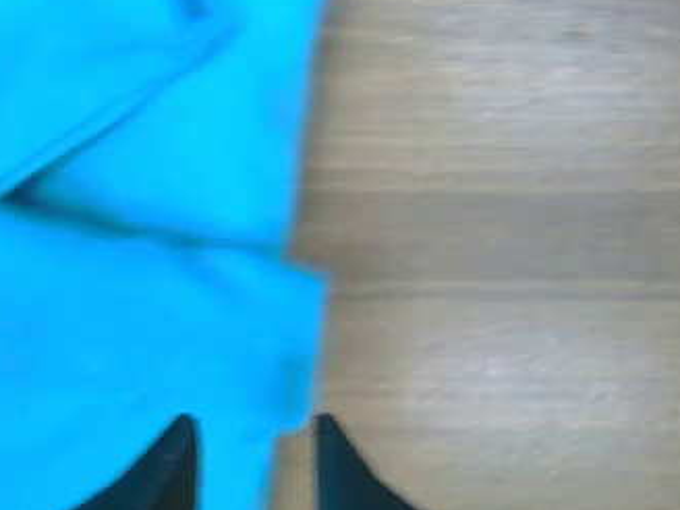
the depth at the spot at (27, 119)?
193 millimetres

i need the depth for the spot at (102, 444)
207 millimetres

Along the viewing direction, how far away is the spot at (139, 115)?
197 millimetres

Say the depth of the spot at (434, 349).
223 millimetres

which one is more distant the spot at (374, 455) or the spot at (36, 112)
the spot at (374, 455)

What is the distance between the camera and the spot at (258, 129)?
198 millimetres

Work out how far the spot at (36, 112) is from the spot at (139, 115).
25 millimetres

